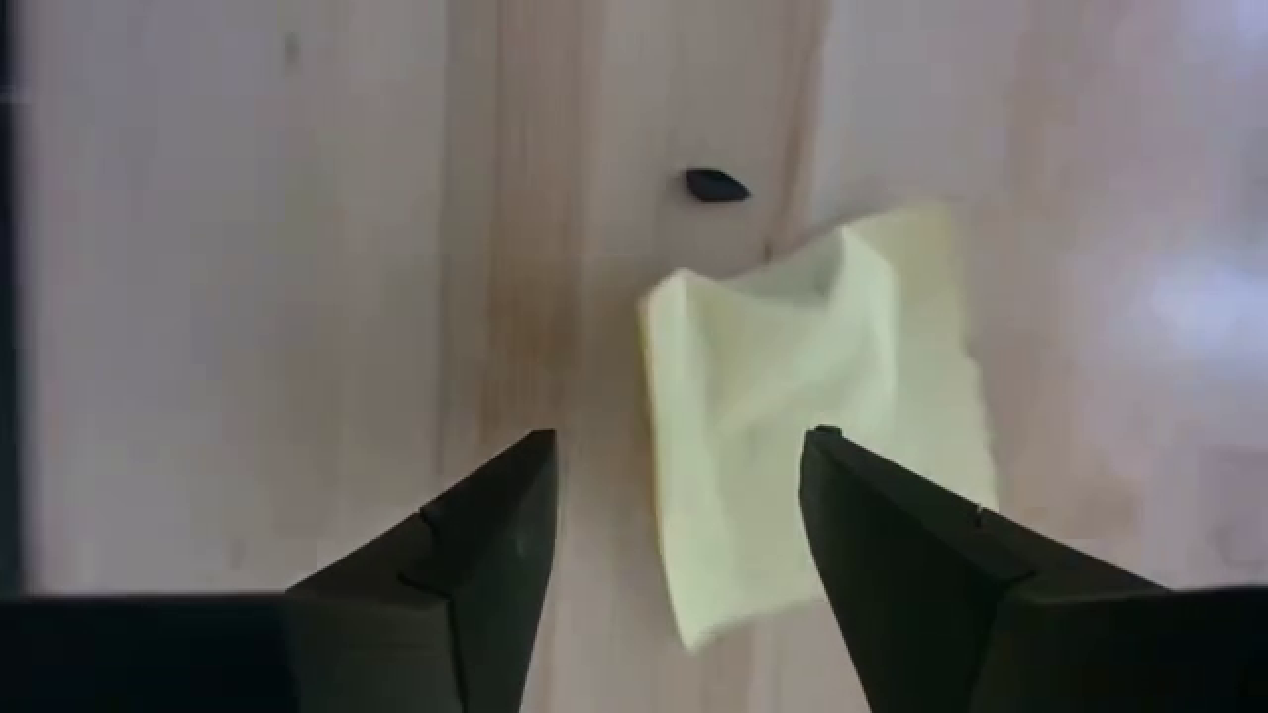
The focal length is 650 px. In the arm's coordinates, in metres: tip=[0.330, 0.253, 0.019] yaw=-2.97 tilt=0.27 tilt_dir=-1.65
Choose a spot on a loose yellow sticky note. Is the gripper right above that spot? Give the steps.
Loose yellow sticky note: pixel (763, 446)
Going straight down, the gripper lands at: (680, 440)
Gap right in the image ≈ 0.018 m
Gap up in the image ≈ -0.003 m
Image right, in the arm's axes = (cos(yaw), sin(yaw)) = (cos(-2.97), sin(-2.97)) = (-0.985, -0.171)
Image up, in the arm's axes = (-sin(yaw), cos(yaw)) = (0.171, -0.985)
Move = gap right * image right + gap up * image up = 0.018 * (-0.985, -0.171) + (-0.003) * (0.171, -0.985) = (-0.018, 0.000) m
New position = tip + move = (0.330, 0.253) + (-0.018, 0.000) = (0.312, 0.253) m
Length of the move = sqrt((-0.018)^2 + 0.000^2) = 0.018 m
Lined up (within 0.02 m)? 0.018 < 0.02, so yes
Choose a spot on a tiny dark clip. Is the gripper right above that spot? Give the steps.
Tiny dark clip: pixel (718, 187)
Going straight down, the gripper lands at: (680, 440)
Gap right in the image ≈ 0.007 m
Gap up in the image ≈ 0.048 m
Image right, in the arm's axes = (cos(yaw), sin(yaw)) = (cos(-2.97), sin(-2.97)) = (-0.985, -0.171)
Image up, in the arm's axes = (-sin(yaw), cos(yaw)) = (0.171, -0.985)
Move = gap right * image right + gap up * image up = 0.007 * (-0.985, -0.171) + 0.048 * (0.171, -0.985) = (0.001, -0.048) m
New position = tip + move = (0.330, 0.253) + (0.001, -0.048) = (0.331, 0.205) m
Length of the move = sqrt(0.001^2 + (-0.048)^2) = 0.048 m
Lined up (within 0.02 m)? 0.048 >= 0.02, so no
